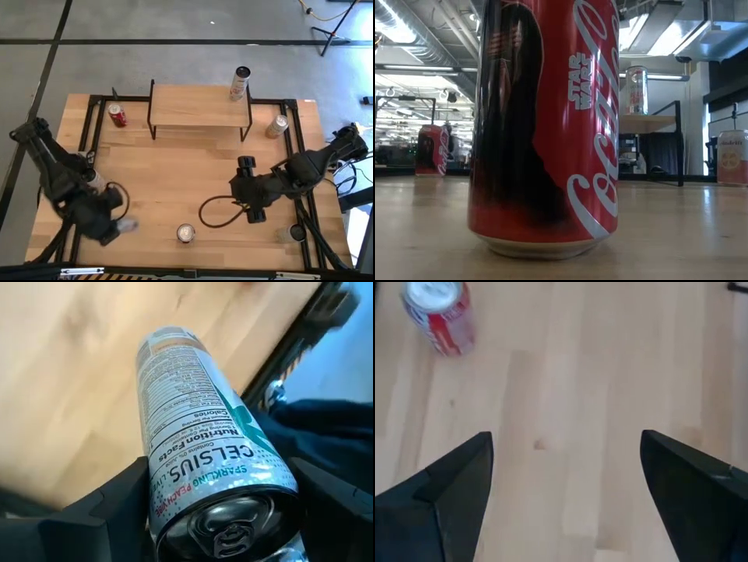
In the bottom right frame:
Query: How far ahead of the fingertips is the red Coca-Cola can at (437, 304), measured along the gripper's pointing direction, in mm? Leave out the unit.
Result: 190
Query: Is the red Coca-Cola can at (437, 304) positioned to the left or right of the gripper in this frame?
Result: left
